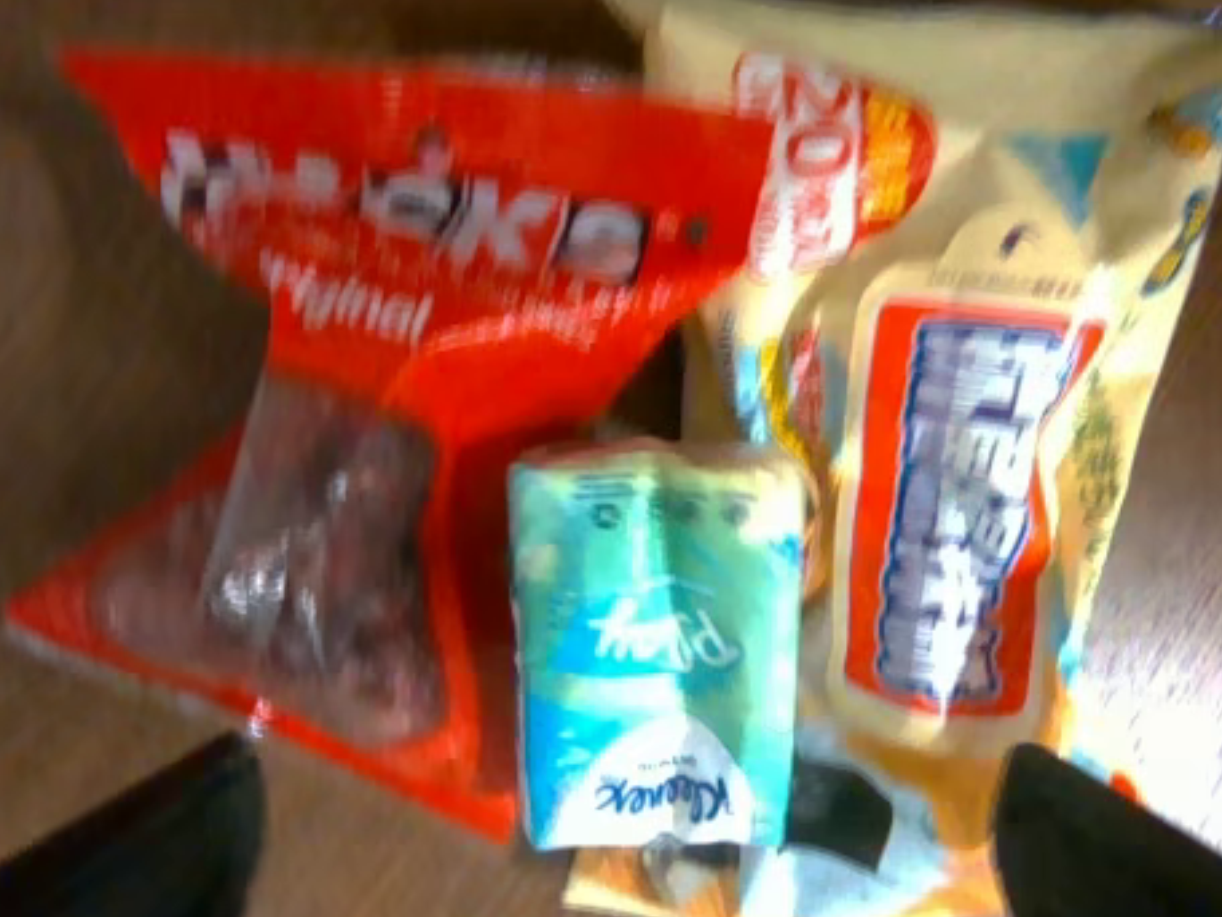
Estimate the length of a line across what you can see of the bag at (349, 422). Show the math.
Physical size ≈ 12.3 cm
Edge pixels: (284, 733), (423, 69)
Size in pixels = √((423 − 284)² + (733 − 69)²) = 678 px
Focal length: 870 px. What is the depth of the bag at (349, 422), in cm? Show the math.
Distance = focal length × physical size / size in pixels = 870 × 12.3 / 678 = 15.8 cm
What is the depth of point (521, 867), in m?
0.202
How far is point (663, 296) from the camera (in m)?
0.157
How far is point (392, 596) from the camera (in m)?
0.155
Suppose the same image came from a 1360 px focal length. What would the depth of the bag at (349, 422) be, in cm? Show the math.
Distance = focal length × physical size / size in pixels = 1360 × 12.3 / 678 = 24.7 cm
